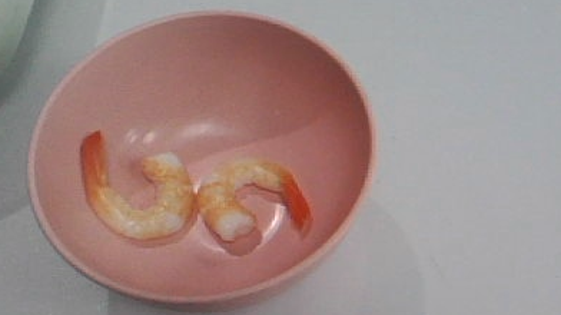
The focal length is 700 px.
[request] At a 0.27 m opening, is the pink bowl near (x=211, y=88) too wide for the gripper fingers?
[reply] No
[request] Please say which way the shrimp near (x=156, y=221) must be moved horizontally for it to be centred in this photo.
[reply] Right
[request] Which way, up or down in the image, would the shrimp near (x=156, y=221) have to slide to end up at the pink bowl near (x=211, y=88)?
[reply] Up
